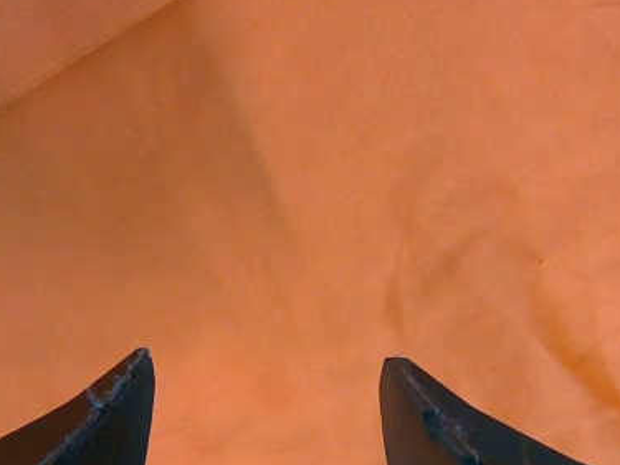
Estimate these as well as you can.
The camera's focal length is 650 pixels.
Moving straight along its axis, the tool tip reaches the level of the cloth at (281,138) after 7.5 cm.
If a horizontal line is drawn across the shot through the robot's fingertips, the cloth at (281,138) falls above it.
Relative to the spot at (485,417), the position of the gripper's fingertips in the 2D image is higher.
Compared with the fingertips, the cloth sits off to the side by 0.3 cm right.
